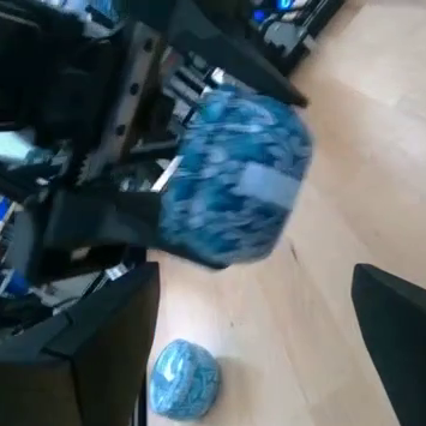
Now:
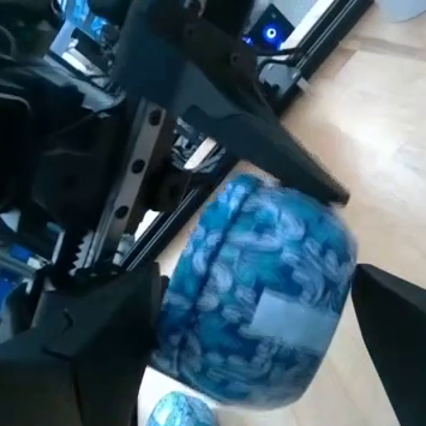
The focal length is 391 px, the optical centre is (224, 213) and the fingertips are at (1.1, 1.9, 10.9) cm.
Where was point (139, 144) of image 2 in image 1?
[135, 69]
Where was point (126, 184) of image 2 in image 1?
[124, 104]
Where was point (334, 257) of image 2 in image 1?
[298, 140]
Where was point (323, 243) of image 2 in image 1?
[291, 130]
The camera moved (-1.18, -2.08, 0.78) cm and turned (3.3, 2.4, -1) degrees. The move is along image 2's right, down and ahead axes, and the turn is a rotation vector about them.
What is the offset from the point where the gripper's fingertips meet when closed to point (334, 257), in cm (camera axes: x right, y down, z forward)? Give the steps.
Same point in image 1: (298, 140)
Lens distortion: small
Corrected for the turn = (298, 140) rotated by (-3.3, -2.4, 1) degrees = (282, 165)
Parallax in y = 165 - 257 = -92 px
Pixels from centre = 165 - 213 = -48 px
Depth = (focal length * move down - pixels from centre * move ahead) / parallax = (391 * (-2.08) - (-48) * 0.78) / (-92) = (-813.28 - (-37.44)) / (-92) = -775.84 / (-92) = 8.4 cm
Right of the camera = (x - centre x) * depth / focal length = (334 - 224) * 8.4 / 391 = 2.4 cm
Down from the camera = (y - centre y) * depth / focal length = (257 - 213) * 8.4 / 391 = 0.9 cm
From the fingertips = (right, down, depth) - fingertips = (2.4, 0.9, 8.4) - (1.1, 1.9, 10.9) = (1.3, -1.0, -2.5) cm
Would closing now pinch that exact spot? maybe
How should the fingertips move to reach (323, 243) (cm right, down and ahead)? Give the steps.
Same point in image 1: (291, 130)
Lens distortion: small
Corrected for the turn = (291, 130) rotated by (-3.3, -2.4, 1) degrees = (275, 155)
Parallax in y = 155 - 243 = -88 px
Pixels from centre = 155 - 213 = -58 px
Depth = (focal length * move down - pixels from centre * move ahead) / parallax = (391 * (-2.08) - (-58) * 0.78) / (-88) = (-813.28 - (-45.24)) / (-88) = -768.04 / (-88) = 8.7 cm
Right of the camera = (x - centre x) * depth / focal length = (323 - 224) * 8.7 / 391 = 2.2 cm
Down from the camera = (y - centre y) * depth / focal length = (243 - 213) * 8.7 / 391 = 0.7 cm
From the fingertips = (right, down, depth) - fingertips = (2.2, 0.7, 8.7) - (1.1, 1.9, 10.9) = (1.1, -1.2, -2.2) cm
Would closing now pinch that exact spot? no
